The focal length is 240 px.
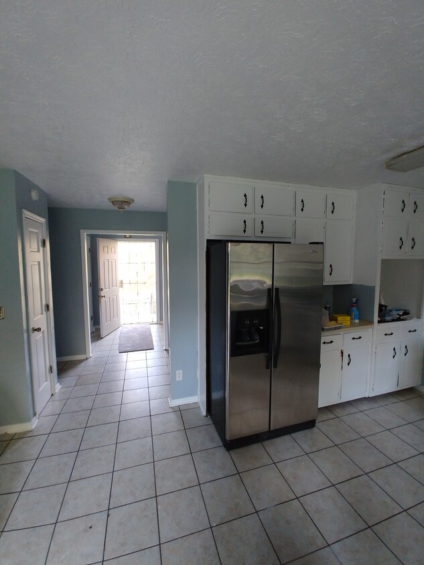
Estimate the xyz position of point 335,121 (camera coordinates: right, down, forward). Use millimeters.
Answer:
(714, -929, 1396)

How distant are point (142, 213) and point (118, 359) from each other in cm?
243

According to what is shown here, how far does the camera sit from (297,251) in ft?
6.69

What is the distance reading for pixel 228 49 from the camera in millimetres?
928

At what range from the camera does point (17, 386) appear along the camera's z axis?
2.27 metres

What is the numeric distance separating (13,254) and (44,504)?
1.96 metres

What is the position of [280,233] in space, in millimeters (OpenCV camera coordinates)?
(729, -513, 2557)

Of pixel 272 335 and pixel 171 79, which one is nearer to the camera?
pixel 171 79

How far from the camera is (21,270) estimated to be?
89.0 inches

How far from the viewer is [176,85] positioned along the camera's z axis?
1113 mm

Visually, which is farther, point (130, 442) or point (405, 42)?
point (130, 442)

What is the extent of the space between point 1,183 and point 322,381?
3597mm

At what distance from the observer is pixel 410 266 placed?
304 cm

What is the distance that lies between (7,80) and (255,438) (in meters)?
2.86

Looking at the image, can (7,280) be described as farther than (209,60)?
Yes

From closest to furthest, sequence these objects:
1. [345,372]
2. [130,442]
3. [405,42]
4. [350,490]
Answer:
[405,42], [350,490], [130,442], [345,372]

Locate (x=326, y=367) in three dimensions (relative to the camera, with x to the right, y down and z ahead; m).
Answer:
(1.20, 0.89, 2.53)

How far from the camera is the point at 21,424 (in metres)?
2.30

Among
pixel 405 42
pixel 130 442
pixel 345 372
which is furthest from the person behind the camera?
pixel 345 372

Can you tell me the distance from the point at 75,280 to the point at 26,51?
3.37m

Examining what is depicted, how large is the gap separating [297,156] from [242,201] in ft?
2.18

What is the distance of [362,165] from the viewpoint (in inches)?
81.7

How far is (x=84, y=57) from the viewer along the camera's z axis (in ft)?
3.15
